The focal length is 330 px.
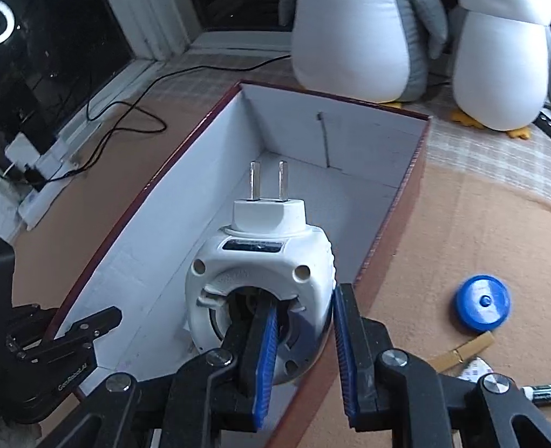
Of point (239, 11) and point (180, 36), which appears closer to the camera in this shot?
point (239, 11)

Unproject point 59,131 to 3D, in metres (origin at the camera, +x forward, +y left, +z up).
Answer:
(0.520, 0.416, 0.168)

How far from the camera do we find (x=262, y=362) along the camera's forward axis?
0.080 meters

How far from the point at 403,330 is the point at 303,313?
185 millimetres

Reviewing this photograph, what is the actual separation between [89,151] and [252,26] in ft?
1.222

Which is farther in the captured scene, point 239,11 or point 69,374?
point 239,11

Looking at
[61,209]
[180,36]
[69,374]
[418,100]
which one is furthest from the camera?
[180,36]

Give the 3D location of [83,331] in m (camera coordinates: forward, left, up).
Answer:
(0.215, 0.147, -0.083)

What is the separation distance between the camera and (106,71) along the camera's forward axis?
1.858 ft

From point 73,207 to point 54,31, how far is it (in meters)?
0.334

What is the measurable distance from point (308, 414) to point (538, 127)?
42.8 cm

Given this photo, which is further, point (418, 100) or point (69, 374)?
point (418, 100)

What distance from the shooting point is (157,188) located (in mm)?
270

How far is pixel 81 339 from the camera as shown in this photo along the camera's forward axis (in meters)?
0.206

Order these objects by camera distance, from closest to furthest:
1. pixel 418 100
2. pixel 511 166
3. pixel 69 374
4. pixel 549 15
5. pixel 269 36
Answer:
pixel 69 374
pixel 549 15
pixel 511 166
pixel 418 100
pixel 269 36

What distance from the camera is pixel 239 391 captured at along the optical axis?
73 mm

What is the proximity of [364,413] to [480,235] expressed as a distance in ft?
0.905

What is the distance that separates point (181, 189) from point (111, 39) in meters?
0.490

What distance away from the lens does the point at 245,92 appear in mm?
319

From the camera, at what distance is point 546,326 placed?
0.692 feet

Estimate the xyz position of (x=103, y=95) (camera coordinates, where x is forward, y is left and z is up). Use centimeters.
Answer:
(56.0, 34.4, 24.5)

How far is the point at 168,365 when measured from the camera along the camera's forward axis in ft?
0.922

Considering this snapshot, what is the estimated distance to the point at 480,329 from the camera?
223 mm
